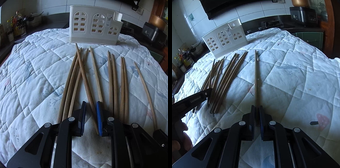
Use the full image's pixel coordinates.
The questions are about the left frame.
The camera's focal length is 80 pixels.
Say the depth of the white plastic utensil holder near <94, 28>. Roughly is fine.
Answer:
22 cm
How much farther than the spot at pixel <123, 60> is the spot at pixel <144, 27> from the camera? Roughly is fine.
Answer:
33 cm
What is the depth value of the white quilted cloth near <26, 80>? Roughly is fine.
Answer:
15 cm
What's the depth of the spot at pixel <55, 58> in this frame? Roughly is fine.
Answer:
20 cm
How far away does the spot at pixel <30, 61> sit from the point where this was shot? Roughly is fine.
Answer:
19 cm
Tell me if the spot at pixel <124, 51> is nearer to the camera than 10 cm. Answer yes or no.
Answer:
No
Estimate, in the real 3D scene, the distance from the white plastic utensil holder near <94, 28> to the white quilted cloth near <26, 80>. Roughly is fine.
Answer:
26 cm
